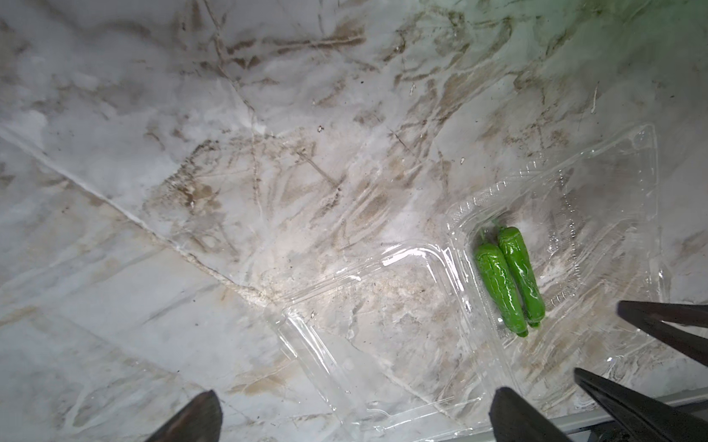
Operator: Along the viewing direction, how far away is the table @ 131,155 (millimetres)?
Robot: approx. 168 mm
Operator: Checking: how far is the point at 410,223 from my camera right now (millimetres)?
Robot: approx. 212 mm
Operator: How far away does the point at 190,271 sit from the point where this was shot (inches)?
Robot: approx. 7.4 in
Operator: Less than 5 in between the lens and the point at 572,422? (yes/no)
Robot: no
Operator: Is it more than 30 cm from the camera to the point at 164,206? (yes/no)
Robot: no
